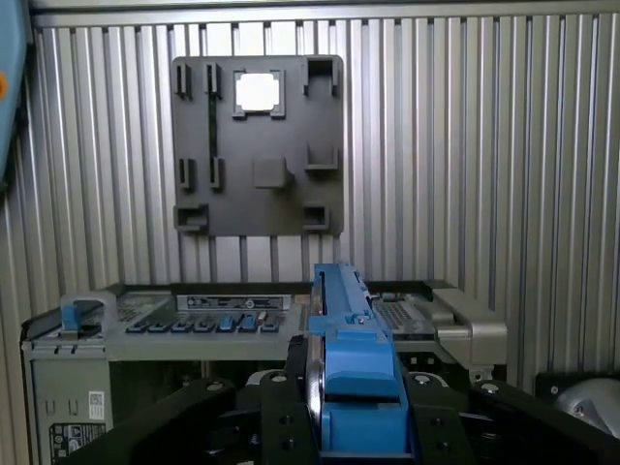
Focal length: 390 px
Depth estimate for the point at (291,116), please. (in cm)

approx. 46.1cm

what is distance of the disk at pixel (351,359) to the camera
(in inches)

approx. 4.2in

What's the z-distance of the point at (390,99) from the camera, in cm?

approx. 46.8cm

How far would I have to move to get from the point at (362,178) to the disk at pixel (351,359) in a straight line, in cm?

approx. 38.6cm

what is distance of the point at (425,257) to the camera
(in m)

approx. 0.482m

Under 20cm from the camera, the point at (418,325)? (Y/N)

N

